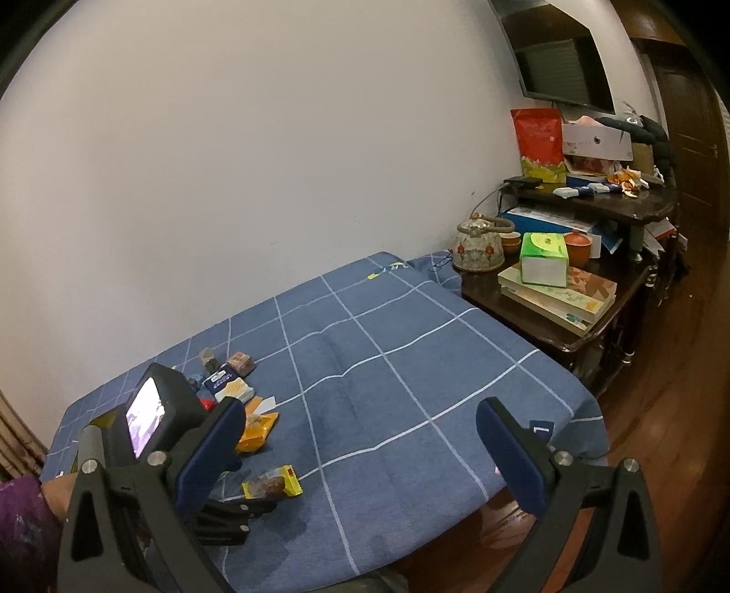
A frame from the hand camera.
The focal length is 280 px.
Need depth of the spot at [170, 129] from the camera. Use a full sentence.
The spot at [170, 129] lies at roughly 41.9 centimeters from the camera.
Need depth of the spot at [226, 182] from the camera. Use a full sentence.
The spot at [226, 182] lies at roughly 52.7 centimeters from the camera.
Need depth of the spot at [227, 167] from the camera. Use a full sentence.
The spot at [227, 167] lies at roughly 51.2 centimeters from the camera.
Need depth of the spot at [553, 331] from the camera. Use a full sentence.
The spot at [553, 331] lies at roughly 40.0 centimeters from the camera.
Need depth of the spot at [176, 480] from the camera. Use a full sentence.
The spot at [176, 480] lies at roughly 5.5 centimeters from the camera.
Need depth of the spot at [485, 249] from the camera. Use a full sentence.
The spot at [485, 249] lies at roughly 59.5 centimeters from the camera.
